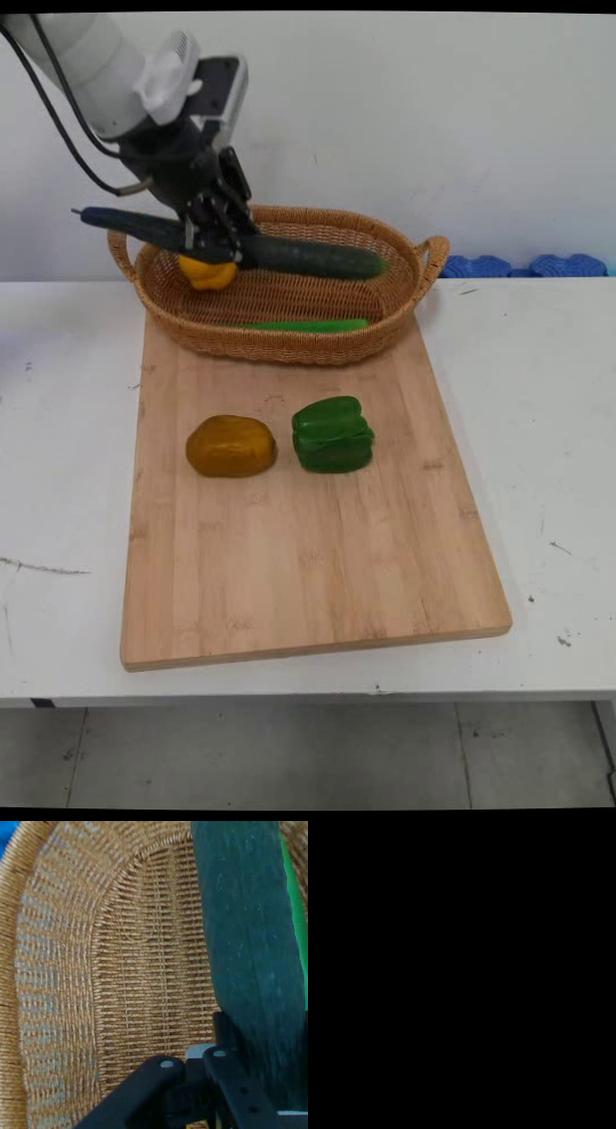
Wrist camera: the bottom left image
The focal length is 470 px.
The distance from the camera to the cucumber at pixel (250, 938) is 17.5 centimeters.
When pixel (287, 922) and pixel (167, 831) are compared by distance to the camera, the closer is pixel (287, 922).
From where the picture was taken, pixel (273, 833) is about 18.3 centimeters away.
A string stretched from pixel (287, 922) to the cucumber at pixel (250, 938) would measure 1.6 centimeters.
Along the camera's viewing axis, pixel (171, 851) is 34.8 centimeters out.
